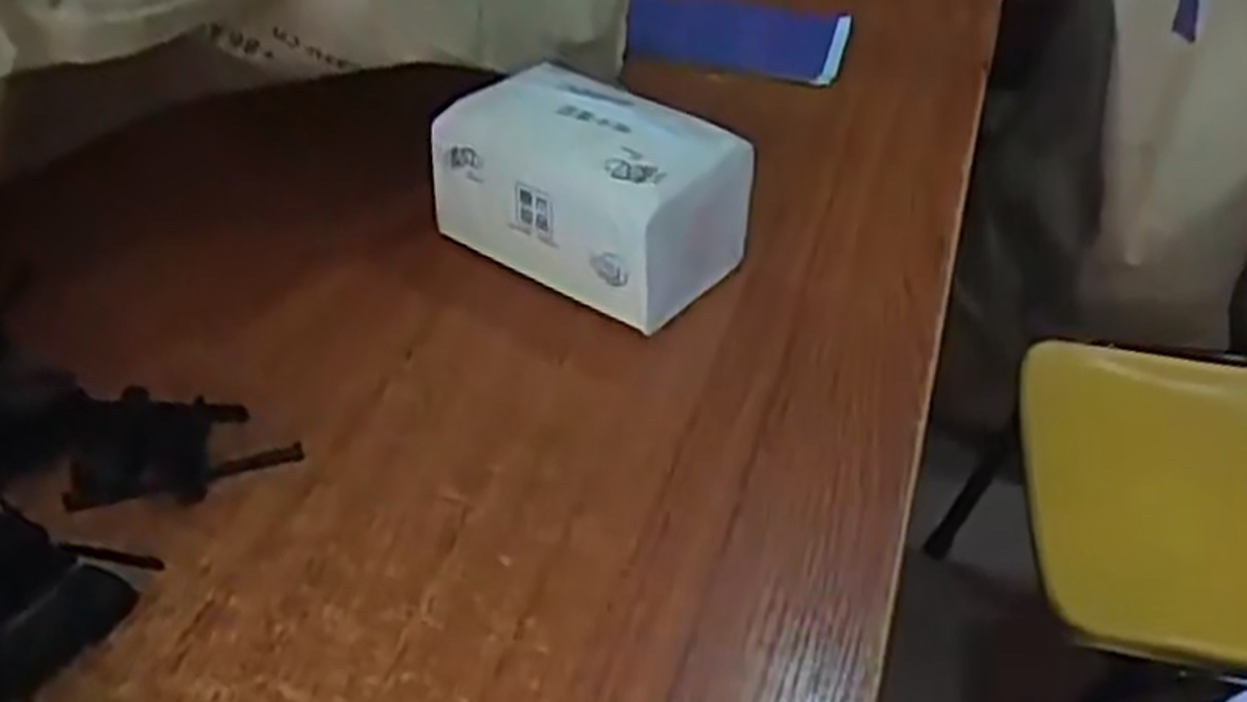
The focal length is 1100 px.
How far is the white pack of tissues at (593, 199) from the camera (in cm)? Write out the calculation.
Endpoints: (440, 113), (742, 258)
Actual span ≈ 16.5 cm
Apparent span = sqrt((742 - 440)^2 + (258 - 113)^2) = 335 px
Depth = focal length * actual span / apparent span = 1100 * 16.5 / 335 = 54.2 cm
